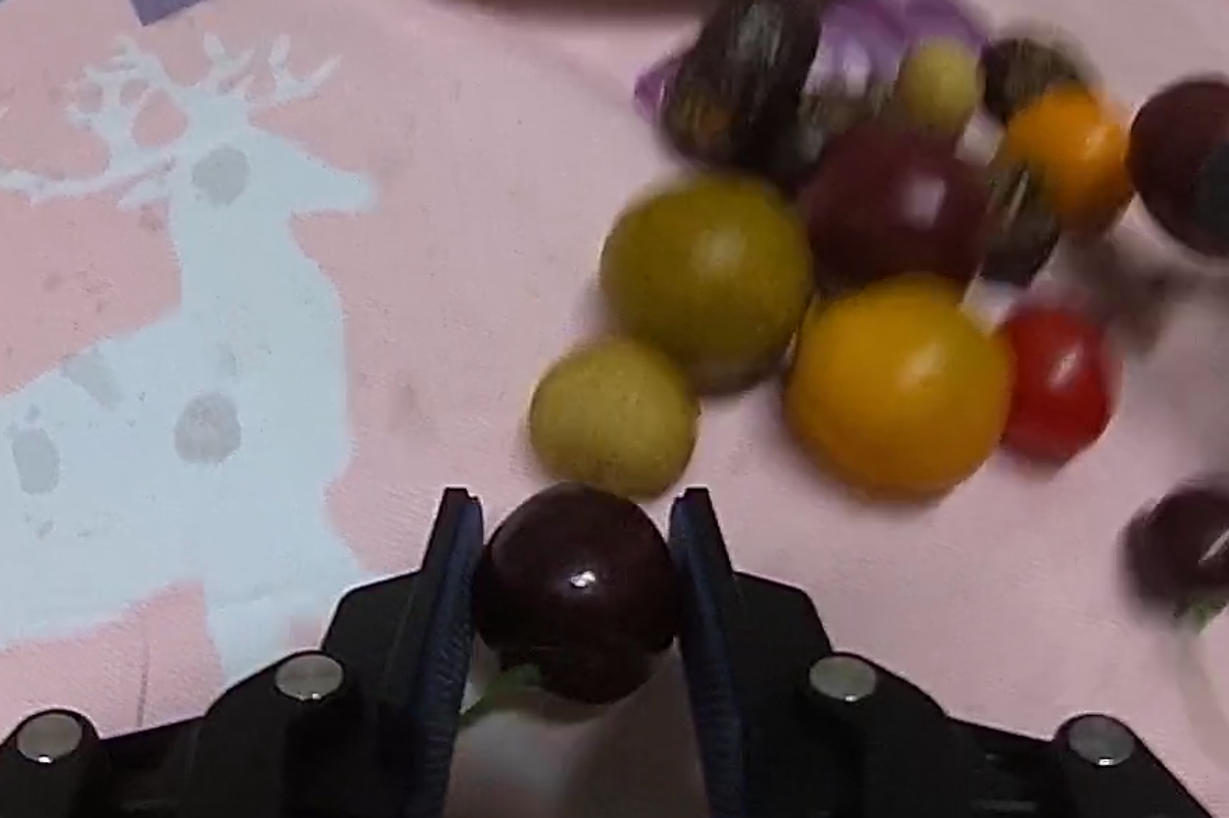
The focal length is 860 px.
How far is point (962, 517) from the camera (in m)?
0.15
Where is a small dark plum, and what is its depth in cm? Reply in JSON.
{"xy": [578, 610], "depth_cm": 10.1}
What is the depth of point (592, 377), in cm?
13.7
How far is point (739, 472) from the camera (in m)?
0.15
